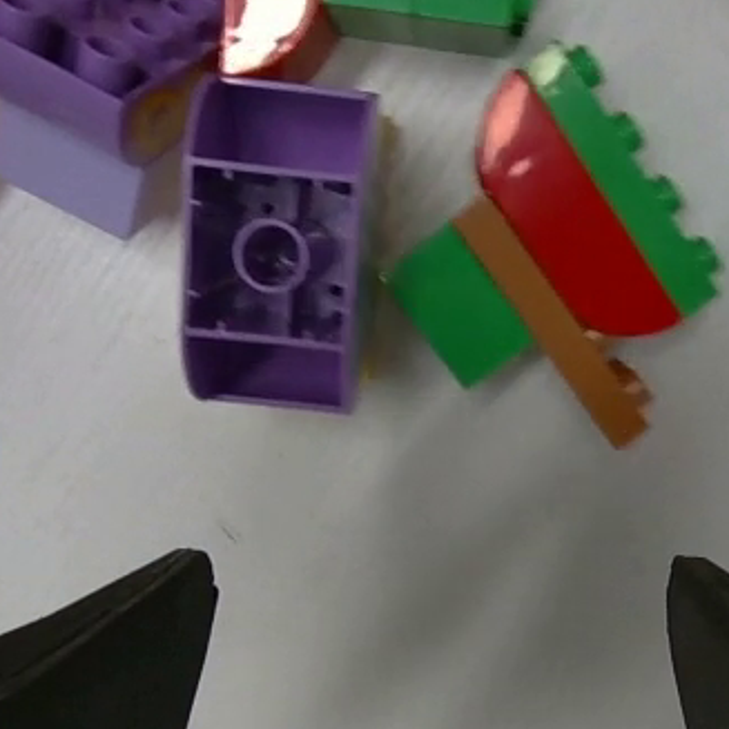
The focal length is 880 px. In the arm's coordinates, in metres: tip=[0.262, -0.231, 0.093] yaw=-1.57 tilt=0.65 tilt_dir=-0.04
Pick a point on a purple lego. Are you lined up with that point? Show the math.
Purple lego: at (277, 150)
Where the gripper would land if lowered vertically: (440, 464)
Gap right in the image ≈ -0.031 m
Gap up in the image ≈ 0.073 m
Image right, in the arm's axes = (cos(yaw), sin(yaw)) = (cos(-1.57), sin(-1.57)) = (0.001, -1.000)
Image up, in the arm's axes = (-sin(yaw), cos(yaw)) = (1.000, 0.001)
Move = gap right * image right + gap up * image up = -0.031 * (0.001, -1.000) + 0.073 * (1.000, 0.001) = (0.073, 0.031) m
Goal = tip + move = (0.262, -0.231) + (0.073, 0.031) = (0.335, -0.200) m
Distance to move = sqrt(0.073^2 + 0.031^2) = 0.079 m
Lined up (within 0.02 m)? 0.079 >= 0.02, so no
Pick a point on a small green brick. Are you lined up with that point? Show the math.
Small green brick: at (442, 284)
Where the gripper would land if lowered vertically: (440, 464)
Gap right in the image ≈ 0.001 m
Gap up in the image ≈ 0.047 m
Image right, in the arm's axes = (cos(yaw), sin(yaw)) = (cos(-1.57), sin(-1.57)) = (0.001, -1.000)
Image up, in the arm's axes = (-sin(yaw), cos(yaw)) = (1.000, 0.001)
Move = gap right * image right + gap up * image up = 0.001 * (0.001, -1.000) + 0.047 * (1.000, 0.001) = (0.047, -0.001) m
Goal = tip + move = (0.262, -0.231) + (0.047, -0.001) = (0.309, -0.232) m
Distance to move = sqrt(0.047^2 + (-0.001)^2) = 0.047 m
Lined up (within 0.02 m)? 0.047 >= 0.02, so no
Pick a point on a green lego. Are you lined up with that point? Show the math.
Green lego: at (565, 76)
Where the gripper would land if lowered vertically: (440, 464)
Gap right in the image ≈ 0.027 m
Gap up in the image ≈ 0.089 m
Image right, in the arm's axes = (cos(yaw), sin(yaw)) = (cos(-1.57), sin(-1.57)) = (0.001, -1.000)
Image up, in the arm's axes = (-sin(yaw), cos(yaw)) = (1.000, 0.001)
Move = gap right * image right + gap up * image up = 0.027 * (0.001, -1.000) + 0.089 * (1.000, 0.001) = (0.089, -0.027) m
Goal = tip + move = (0.262, -0.231) + (0.089, -0.027) = (0.351, -0.258) m
Distance to move = sqrt(0.089^2 + (-0.027)^2) = 0.093 m
Lined up (within 0.02 m)? 0.093 >= 0.02, so no
